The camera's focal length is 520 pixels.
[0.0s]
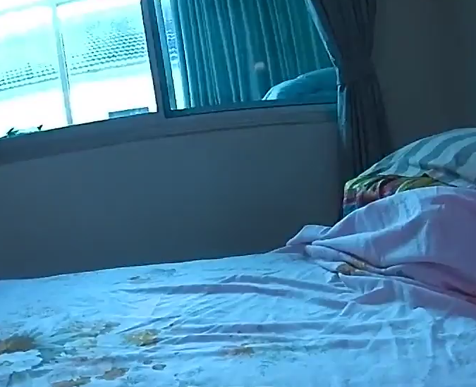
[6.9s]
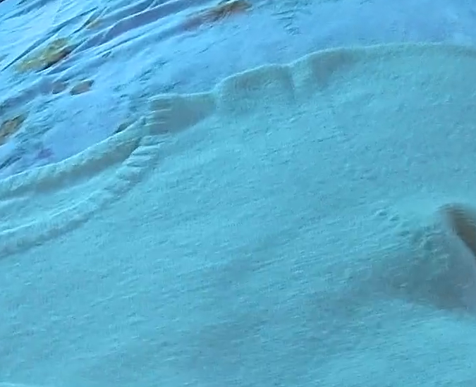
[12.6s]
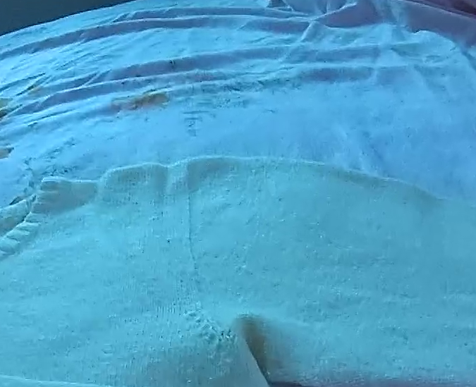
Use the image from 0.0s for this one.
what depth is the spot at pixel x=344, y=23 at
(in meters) About 2.12 meters.
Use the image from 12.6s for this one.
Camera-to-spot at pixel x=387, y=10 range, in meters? The depth is 0.63 meters.
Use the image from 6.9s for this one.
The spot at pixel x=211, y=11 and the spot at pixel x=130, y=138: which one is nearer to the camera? That would be the spot at pixel x=130, y=138.
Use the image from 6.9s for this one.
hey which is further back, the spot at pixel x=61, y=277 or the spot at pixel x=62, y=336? I'd go with the spot at pixel x=61, y=277.
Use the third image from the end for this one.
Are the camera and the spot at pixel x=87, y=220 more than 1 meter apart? Yes
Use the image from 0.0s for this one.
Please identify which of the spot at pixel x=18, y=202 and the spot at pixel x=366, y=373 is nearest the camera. I'd say the spot at pixel x=366, y=373.
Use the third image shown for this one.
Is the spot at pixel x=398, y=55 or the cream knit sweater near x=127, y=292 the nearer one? Should be the cream knit sweater near x=127, y=292.
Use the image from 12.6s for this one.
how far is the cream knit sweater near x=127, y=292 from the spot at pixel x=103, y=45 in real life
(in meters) I'd say 0.54 meters.
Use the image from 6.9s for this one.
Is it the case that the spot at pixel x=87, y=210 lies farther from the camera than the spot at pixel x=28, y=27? No
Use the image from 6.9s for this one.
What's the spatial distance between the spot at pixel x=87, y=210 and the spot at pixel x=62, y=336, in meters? They're about 0.08 meters apart.
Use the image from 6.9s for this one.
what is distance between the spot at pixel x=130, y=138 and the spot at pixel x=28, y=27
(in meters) Best guess: 0.46 meters.
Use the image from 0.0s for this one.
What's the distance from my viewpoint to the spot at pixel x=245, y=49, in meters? Roughly 2.41 meters from the viewpoint.
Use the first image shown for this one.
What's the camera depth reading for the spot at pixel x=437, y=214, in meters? It's roughly 0.99 meters from the lens.
